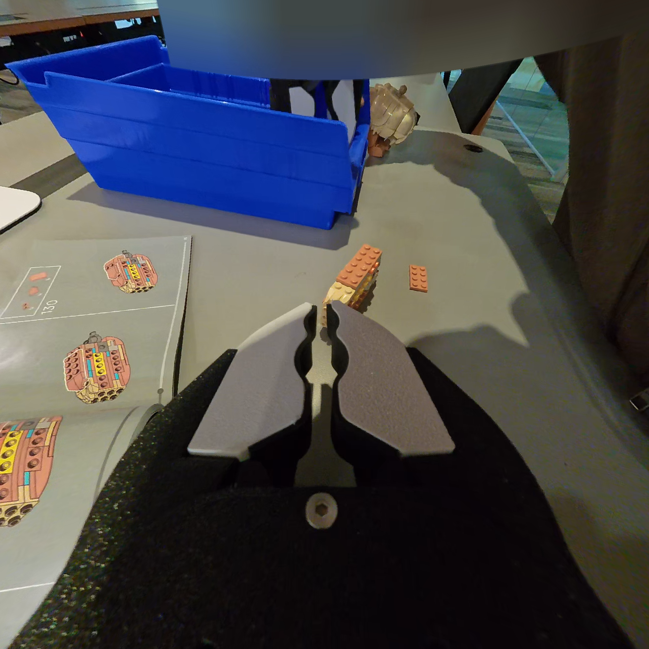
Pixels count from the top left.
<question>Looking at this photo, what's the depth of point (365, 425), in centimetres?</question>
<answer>6.9 cm or so.</answer>
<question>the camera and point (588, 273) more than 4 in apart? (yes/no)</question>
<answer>Yes</answer>
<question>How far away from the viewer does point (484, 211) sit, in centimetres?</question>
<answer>It's roughly 35.2 cm from the lens.</answer>
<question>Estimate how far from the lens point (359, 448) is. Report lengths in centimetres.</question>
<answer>The depth is 7.0 cm.</answer>
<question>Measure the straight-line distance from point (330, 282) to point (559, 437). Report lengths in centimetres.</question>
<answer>Somewhere around 19.7 cm.</answer>
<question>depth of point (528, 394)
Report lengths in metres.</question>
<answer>Approximately 0.193 m.</answer>
